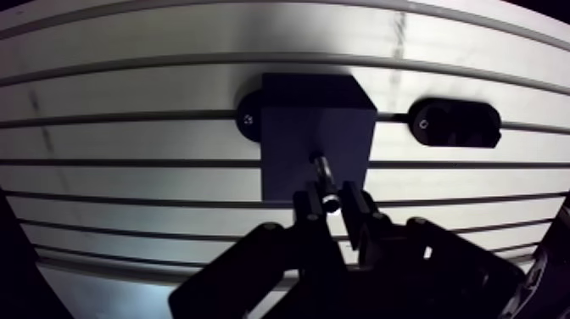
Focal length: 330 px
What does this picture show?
It shows a black gripper close to a dark blue box with a metal peg or handle, on a light grooved surface.
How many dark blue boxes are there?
There is one dark blue box.
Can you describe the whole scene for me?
A dark gripper reaches in from the bottom of the view over a pale surface crossed by dark grooves. In front of it is a dark blue, box-shaped object with a shiny metal peg or handle sticking out of its face. Black rounded fixtures sit on either side of the box, and the light is dim with a bluish tint in the lower left.
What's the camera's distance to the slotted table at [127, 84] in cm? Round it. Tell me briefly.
Looks like 26 centimeters.
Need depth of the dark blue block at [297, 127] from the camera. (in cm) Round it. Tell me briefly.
Somewhere near 21 centimeters.
